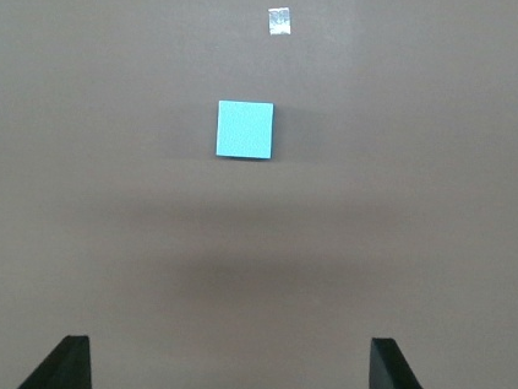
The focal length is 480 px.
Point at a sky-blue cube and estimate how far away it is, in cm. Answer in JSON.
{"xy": [243, 122], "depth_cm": 52.2}
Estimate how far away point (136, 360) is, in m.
0.62
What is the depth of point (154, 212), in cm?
59.5
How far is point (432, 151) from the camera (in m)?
0.58
